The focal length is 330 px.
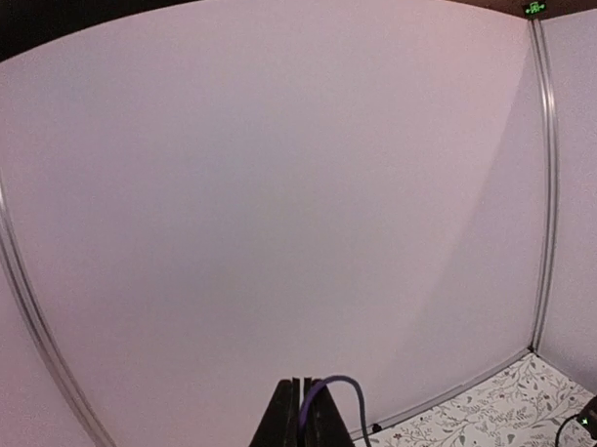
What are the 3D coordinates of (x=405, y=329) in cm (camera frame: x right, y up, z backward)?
(23.2, -22.9, -66.9)

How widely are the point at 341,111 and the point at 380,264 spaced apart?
29.2 centimetres

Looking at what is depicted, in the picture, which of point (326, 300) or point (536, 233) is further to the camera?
point (536, 233)

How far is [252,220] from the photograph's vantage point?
0.54 meters

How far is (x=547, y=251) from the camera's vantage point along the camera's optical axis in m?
0.74

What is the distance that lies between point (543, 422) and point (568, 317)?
1.024ft

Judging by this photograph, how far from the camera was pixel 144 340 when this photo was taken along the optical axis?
53.5cm

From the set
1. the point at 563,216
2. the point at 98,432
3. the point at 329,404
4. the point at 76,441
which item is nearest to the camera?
the point at 329,404

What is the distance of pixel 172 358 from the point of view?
1.823ft

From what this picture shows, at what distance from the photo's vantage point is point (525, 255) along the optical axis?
731 mm

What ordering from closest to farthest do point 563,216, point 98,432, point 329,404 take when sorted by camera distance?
point 329,404 → point 98,432 → point 563,216

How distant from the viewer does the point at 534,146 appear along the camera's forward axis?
0.67m

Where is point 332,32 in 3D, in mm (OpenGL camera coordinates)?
(58, 327, -505)

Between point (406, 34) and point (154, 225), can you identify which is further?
point (406, 34)

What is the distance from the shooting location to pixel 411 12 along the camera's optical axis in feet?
1.73

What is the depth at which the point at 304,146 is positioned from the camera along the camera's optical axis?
0.54 m

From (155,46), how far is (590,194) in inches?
38.14

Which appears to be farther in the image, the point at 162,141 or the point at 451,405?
the point at 451,405

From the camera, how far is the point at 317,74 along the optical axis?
1.691ft

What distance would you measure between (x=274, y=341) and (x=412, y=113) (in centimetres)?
49.7

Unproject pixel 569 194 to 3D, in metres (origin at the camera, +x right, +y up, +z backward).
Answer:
(0.694, 0.074, -0.657)

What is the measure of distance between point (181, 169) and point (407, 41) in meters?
0.47

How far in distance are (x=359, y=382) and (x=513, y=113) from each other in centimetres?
70.7
